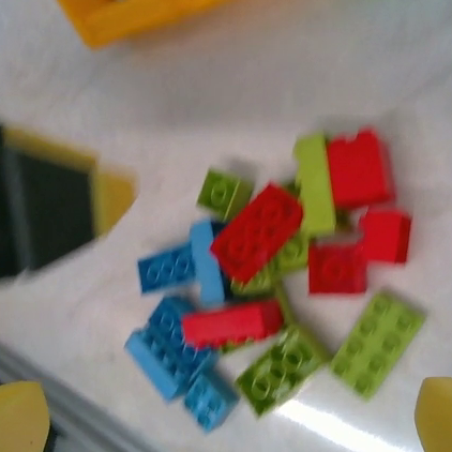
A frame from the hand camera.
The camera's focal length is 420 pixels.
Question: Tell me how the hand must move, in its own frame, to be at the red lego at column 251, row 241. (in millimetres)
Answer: right 16 / down 50 / forward 185

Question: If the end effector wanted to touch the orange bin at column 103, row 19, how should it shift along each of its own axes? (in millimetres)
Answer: left 112 / up 87 / forward 360

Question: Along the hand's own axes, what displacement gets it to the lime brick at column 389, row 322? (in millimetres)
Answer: right 99 / down 84 / forward 141

